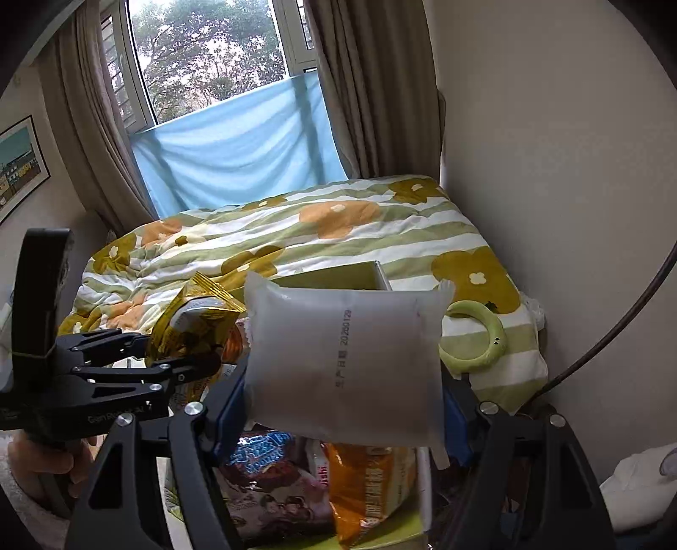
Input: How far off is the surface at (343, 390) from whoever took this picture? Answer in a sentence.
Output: It's roughly 9.5 cm from the lens.
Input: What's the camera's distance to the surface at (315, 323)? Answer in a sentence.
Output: The surface at (315, 323) sits about 10.6 cm away.
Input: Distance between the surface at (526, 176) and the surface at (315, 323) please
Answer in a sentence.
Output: My estimate is 83.6 cm.
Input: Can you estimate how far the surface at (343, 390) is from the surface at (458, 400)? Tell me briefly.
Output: 4.4 cm or so.
